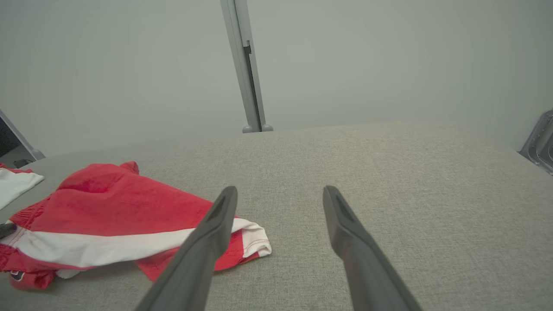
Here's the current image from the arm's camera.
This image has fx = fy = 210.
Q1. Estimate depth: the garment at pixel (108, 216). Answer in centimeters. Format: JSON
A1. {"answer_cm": 21.3}

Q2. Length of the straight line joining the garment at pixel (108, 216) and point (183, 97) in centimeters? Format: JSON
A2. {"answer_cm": 62.0}

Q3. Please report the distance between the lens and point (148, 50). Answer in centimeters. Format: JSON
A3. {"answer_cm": 64.4}

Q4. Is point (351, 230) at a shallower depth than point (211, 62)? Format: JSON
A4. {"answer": true}

